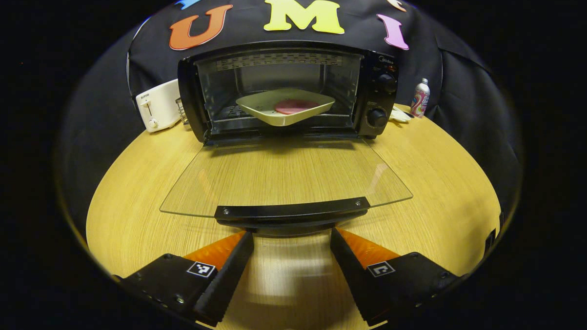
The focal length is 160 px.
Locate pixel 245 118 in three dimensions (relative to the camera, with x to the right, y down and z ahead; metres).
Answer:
(-0.076, -0.084, 0.231)

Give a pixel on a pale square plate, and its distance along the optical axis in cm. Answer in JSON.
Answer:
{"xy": [262, 106], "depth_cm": 24.4}

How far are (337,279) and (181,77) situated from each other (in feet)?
1.10

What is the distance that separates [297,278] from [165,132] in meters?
0.50

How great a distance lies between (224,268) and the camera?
2.79 inches

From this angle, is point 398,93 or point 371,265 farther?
point 398,93

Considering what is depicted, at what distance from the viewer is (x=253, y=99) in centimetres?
25.9

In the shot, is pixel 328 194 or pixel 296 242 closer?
pixel 296 242

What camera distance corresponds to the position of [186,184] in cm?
19.0

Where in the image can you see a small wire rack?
(182,116)

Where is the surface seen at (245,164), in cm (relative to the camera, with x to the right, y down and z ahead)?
(-7.0, -0.2, 22.2)

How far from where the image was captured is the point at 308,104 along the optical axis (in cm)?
24.0

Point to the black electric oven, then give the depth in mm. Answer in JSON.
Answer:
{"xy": [379, 87], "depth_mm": 176}

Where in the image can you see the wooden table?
[130, 184]

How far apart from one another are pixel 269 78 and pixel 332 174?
12.97 inches

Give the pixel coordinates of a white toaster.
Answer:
(157,106)

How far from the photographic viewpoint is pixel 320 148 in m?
0.25

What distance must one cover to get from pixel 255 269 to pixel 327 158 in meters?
0.19

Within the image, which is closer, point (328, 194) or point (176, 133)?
point (328, 194)

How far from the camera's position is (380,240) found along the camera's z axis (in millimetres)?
125

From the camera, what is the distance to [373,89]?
18.1 cm

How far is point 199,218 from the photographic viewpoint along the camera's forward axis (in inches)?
5.87
